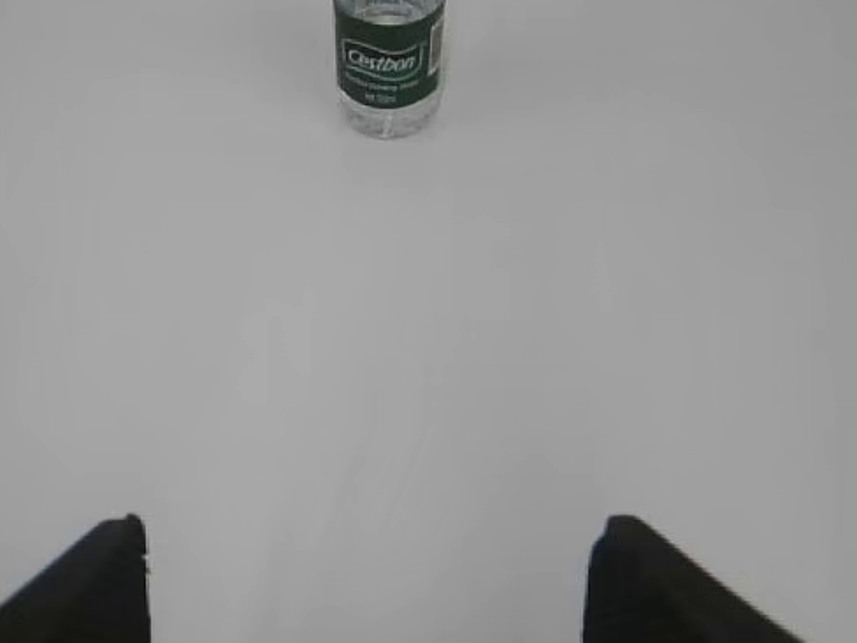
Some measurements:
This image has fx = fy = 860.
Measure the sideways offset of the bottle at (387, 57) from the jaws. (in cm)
2.0 centimetres to the right, more or less.

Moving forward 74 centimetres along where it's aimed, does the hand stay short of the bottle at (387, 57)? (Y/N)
N

